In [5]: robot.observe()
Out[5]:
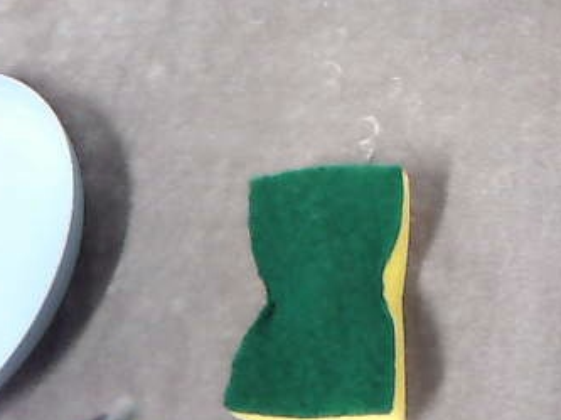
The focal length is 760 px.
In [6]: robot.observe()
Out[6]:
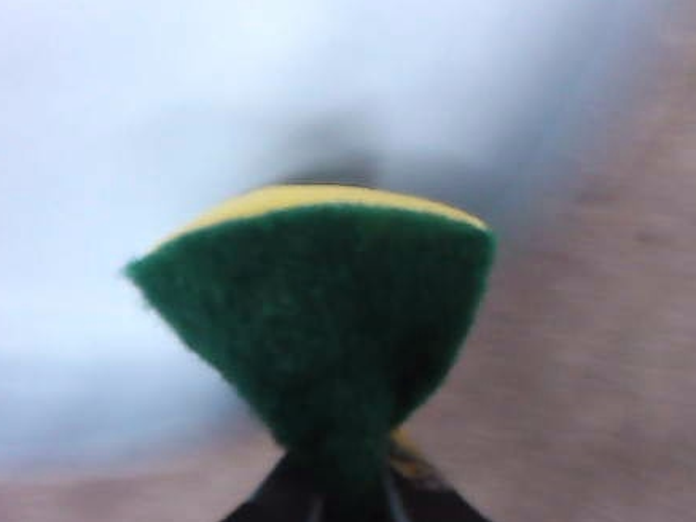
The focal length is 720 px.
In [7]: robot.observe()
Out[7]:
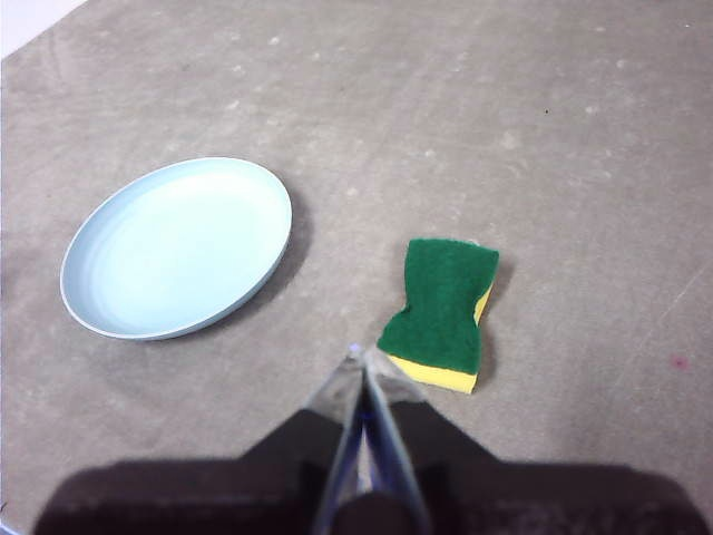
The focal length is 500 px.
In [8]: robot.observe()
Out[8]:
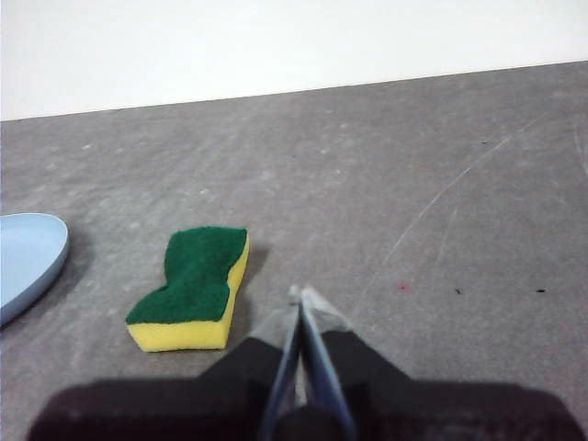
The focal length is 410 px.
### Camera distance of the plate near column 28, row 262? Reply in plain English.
The estimated depth of the plate near column 28, row 262 from the camera is 399 mm.

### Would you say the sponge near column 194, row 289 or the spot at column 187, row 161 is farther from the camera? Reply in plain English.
Of the sponge near column 194, row 289 and the spot at column 187, row 161, the more remote from the camera is the spot at column 187, row 161.

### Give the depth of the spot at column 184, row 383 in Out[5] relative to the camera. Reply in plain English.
The distance from the camera to the spot at column 184, row 383 in Out[5] comes out to 332 mm.

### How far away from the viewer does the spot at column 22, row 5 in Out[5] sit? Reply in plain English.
Along the camera's viewing axis, the spot at column 22, row 5 in Out[5] is 484 mm out.

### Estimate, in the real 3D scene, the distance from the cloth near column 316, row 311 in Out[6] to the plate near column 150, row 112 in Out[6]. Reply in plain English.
The real-world distance between the cloth near column 316, row 311 in Out[6] and the plate near column 150, row 112 in Out[6] is approximately 99 mm.

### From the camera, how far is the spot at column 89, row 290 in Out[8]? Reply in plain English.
The distance between the lens and the spot at column 89, row 290 in Out[8] is 357 mm.

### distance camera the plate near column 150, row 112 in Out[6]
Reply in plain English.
The camera is separated from the plate near column 150, row 112 in Out[6] by 185 mm.

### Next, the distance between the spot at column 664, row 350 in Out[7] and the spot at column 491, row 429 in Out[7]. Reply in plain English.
distance from the spot at column 664, row 350 in Out[7] to the spot at column 491, row 429 in Out[7] is roughly 125 mm

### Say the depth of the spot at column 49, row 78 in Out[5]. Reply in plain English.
Looking through the camera, the spot at column 49, row 78 in Out[5] is about 448 mm away.

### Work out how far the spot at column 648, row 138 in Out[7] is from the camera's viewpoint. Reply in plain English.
From where the picture was taken, the spot at column 648, row 138 in Out[7] is about 448 mm away.

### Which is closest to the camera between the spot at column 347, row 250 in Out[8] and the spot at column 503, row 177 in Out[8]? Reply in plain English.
Of the two, the spot at column 347, row 250 in Out[8] and the spot at column 503, row 177 in Out[8], the one nearest the camera is the spot at column 347, row 250 in Out[8].

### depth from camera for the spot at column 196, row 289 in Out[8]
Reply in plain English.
The depth of the spot at column 196, row 289 in Out[8] is 283 mm.

